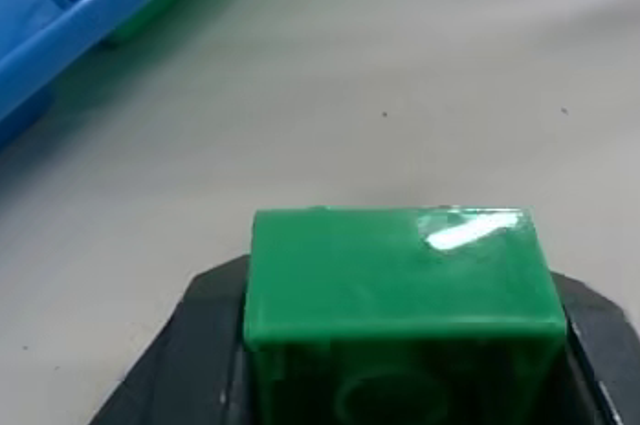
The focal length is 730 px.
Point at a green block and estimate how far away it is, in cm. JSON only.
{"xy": [406, 330], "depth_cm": 7.1}
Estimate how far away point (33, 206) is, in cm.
14.6
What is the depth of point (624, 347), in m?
0.073
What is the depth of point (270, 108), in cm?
16.2
